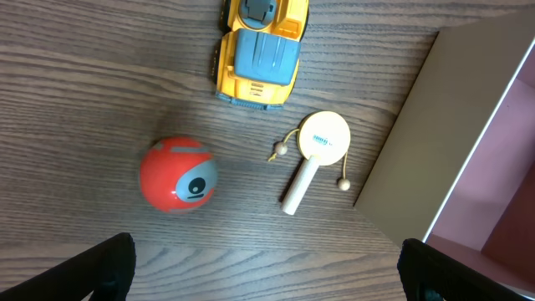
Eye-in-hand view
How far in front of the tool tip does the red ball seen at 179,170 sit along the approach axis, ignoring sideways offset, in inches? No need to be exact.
Roughly 4 inches

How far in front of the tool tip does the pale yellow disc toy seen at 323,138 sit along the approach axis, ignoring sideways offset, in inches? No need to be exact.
Roughly 6 inches

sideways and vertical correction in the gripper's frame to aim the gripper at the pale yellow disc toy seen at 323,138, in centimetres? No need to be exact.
5 centimetres to the right, 3 centimetres down

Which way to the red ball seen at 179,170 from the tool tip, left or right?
Left

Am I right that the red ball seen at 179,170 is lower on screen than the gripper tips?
No

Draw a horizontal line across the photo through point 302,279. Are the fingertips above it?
Yes

